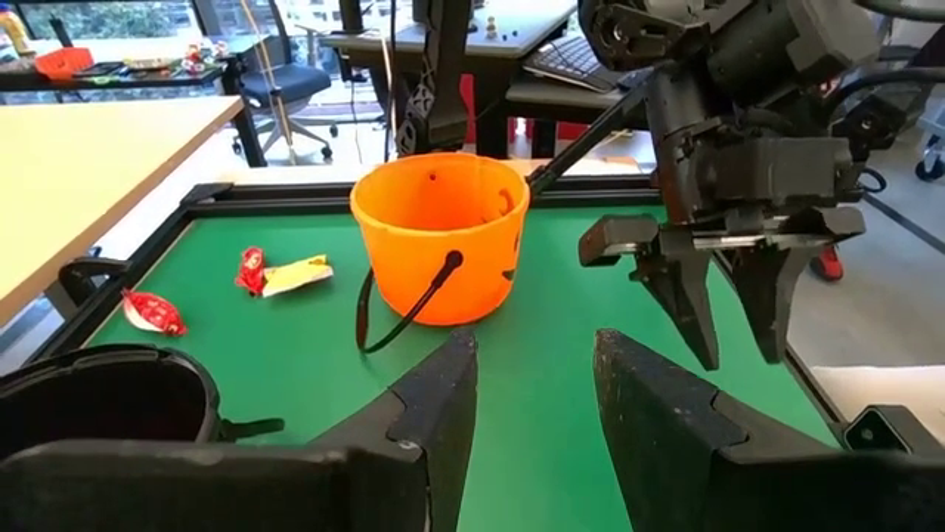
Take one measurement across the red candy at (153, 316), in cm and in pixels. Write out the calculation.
Physical size ≈ 3.9 cm
Edge pixels: (150, 330), (158, 296)
Size in the image = √((158 - 150)² + (330 - 296)²) = 35 px
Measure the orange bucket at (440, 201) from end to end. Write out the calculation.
Physical size ≈ 14.8 cm
Edge pixels: (363, 239), (519, 239)
Size in the image = 519 - 363 = 156 px
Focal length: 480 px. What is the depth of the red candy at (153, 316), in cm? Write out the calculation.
Depth = focal length × physical size / size in the image = 480 × 3.9 / 35 = 53.5 cm
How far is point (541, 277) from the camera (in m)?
0.580
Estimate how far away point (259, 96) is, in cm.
229.5
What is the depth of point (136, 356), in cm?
31.6
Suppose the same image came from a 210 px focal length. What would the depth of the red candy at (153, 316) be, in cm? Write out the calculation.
Depth = focal length × physical size / size in the image = 210 × 3.9 / 35 = 23.4 cm
